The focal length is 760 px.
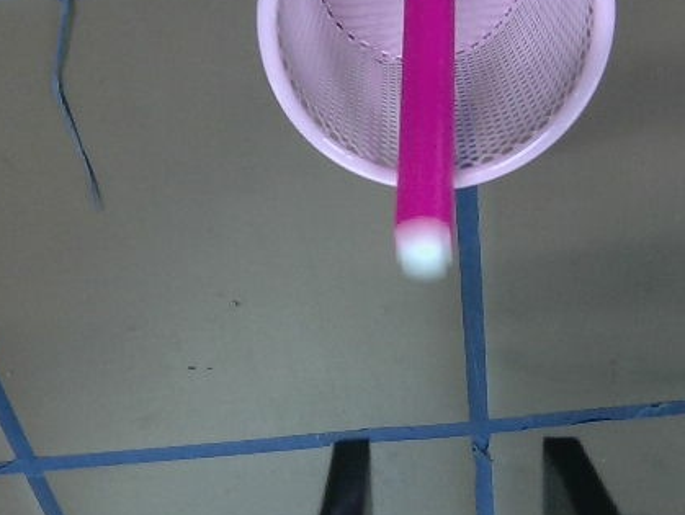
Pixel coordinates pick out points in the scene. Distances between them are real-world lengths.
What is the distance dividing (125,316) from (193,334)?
32 mm

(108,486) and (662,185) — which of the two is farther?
(108,486)

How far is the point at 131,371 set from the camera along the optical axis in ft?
1.27

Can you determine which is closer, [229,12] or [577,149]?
[229,12]

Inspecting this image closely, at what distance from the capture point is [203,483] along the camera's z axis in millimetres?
429

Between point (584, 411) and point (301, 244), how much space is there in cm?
17.5

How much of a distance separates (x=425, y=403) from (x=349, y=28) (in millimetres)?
198

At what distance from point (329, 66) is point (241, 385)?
19.6 centimetres

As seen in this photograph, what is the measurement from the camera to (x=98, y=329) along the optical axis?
372mm

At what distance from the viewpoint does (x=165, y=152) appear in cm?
31.9

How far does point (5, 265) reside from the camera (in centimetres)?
35.4

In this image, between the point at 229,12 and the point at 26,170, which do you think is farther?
the point at 26,170

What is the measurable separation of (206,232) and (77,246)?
5.8 cm

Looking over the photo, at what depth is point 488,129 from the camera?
225 millimetres

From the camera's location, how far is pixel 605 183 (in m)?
0.32

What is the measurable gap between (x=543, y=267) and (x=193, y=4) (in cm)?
18.7

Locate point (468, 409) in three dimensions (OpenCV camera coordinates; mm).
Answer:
(65, 78, 393)

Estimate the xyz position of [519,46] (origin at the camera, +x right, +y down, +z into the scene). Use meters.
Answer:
(0.059, -0.071, 0.250)

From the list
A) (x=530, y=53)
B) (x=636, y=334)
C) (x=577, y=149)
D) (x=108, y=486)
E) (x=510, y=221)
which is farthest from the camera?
(x=108, y=486)

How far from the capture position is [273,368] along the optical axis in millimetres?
382

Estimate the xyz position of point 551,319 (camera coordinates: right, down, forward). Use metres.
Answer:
(0.100, 0.030, 0.359)

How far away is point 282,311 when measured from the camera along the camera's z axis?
36.2 centimetres

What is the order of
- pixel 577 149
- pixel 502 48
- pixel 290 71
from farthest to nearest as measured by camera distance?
1. pixel 577 149
2. pixel 502 48
3. pixel 290 71
